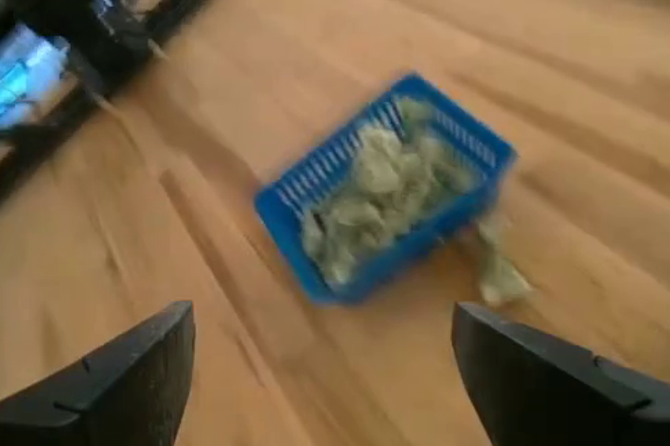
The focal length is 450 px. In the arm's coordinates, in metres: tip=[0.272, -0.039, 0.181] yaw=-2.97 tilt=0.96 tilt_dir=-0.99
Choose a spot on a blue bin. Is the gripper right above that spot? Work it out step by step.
Blue bin: pixel (310, 180)
Spot straight below the gripper: (476, 417)
Error right in the picture ≈ -0.085 m
Error up in the picture ≈ 0.176 m
Picture right, in the arm's axes = (cos(yaw), sin(yaw)) = (cos(-2.97), sin(-2.97)) = (-0.985, -0.171)
Picture up, in the arm's axes = (-sin(yaw), cos(yaw)) = (0.171, -0.985)
Move = error right · picture right + error up · picture up = -0.085 · (-0.985, -0.171) + 0.176 · (0.171, -0.985) = (0.114, -0.159) m
Target = tip + move = (0.272, -0.039) + (0.114, -0.159) = (0.386, -0.198) m
Distance to move = √(0.114² + (-0.159)²) = 0.196 m
Lined up (within 0.02 m)? 0.196 ≥ 0.02, so no
